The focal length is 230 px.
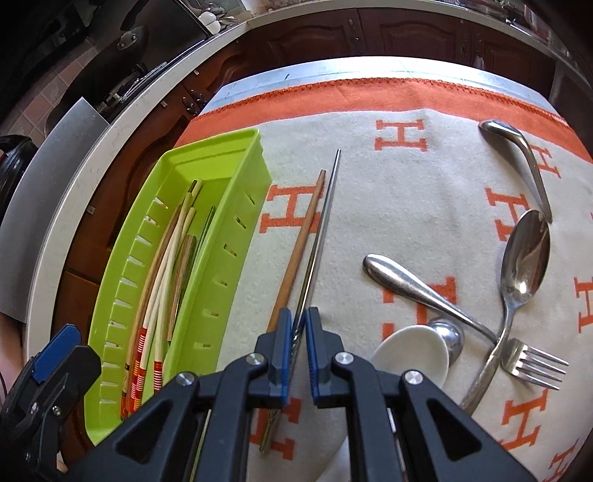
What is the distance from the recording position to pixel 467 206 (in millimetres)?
123

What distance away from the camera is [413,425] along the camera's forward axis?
4.7 cm

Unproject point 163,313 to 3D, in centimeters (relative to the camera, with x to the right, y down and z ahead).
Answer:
(-10.2, 4.4, 14.8)

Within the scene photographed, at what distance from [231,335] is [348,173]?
14.2 cm

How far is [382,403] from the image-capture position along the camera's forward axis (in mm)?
55

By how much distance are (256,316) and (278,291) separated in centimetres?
2.2

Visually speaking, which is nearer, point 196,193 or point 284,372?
point 284,372

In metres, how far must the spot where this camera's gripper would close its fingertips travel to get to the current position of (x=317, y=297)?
0.016

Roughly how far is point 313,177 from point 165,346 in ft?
0.571

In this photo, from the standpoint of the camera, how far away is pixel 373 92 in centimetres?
19.8

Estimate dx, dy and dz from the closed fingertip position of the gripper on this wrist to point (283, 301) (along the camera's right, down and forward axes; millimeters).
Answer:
(-9, -8, 7)

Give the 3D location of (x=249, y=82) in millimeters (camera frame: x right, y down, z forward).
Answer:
(-85, -309, 313)

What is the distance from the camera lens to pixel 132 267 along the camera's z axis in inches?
6.46

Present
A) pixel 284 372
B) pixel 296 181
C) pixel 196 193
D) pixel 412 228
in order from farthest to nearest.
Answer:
1. pixel 196 193
2. pixel 296 181
3. pixel 412 228
4. pixel 284 372

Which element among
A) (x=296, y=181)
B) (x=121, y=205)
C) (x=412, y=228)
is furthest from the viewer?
(x=121, y=205)

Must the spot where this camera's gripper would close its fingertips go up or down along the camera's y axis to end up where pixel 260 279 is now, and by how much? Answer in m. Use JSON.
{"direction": "up", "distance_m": 0.020}

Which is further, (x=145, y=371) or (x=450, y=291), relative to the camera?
(x=145, y=371)

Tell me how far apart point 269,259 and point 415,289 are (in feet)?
0.310

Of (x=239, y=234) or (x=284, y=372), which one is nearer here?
(x=284, y=372)

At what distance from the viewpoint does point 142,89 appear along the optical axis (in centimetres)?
28.7

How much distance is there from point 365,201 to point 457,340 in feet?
0.350

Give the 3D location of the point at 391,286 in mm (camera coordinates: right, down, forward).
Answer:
(54, 18, 120)

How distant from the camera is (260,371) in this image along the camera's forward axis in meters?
0.075

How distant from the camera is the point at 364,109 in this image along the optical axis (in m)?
0.188

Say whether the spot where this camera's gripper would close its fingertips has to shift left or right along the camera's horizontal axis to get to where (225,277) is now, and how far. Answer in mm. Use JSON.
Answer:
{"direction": "left", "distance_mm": 46}

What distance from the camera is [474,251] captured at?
0.364 ft

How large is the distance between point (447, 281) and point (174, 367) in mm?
157
